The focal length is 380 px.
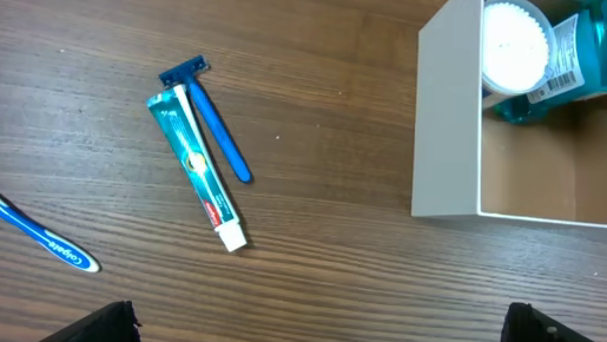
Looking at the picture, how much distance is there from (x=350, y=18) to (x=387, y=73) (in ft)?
0.21

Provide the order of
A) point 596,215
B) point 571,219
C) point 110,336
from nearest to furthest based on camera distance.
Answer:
point 110,336 → point 596,215 → point 571,219

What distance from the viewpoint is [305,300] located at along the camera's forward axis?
0.33m

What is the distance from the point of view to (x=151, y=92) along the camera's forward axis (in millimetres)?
329

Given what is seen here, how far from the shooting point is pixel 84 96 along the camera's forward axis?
1.051ft

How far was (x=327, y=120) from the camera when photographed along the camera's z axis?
1.148 feet

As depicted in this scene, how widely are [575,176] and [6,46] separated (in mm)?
534

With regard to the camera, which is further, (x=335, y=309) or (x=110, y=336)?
(x=335, y=309)

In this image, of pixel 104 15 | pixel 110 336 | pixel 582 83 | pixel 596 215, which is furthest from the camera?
pixel 596 215

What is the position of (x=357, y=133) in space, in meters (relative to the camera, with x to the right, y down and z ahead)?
(0.050, -0.034, 0.353)

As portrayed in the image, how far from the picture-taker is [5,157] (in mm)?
305

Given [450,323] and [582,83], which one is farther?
[450,323]

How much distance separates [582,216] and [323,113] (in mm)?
282

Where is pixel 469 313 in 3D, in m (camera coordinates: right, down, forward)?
(0.156, 0.133, 0.346)

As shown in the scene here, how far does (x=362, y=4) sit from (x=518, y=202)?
0.812 feet

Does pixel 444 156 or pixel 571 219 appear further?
pixel 571 219

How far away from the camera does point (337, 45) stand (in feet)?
1.19

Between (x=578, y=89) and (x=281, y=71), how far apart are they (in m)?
0.25

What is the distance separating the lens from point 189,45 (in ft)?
1.11

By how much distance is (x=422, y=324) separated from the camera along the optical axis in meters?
0.34

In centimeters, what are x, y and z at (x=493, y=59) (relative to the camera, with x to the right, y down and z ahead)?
(14.8, -8.7, 29.3)

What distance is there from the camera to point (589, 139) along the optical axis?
1.221 ft

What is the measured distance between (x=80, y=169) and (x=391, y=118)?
27.0 cm
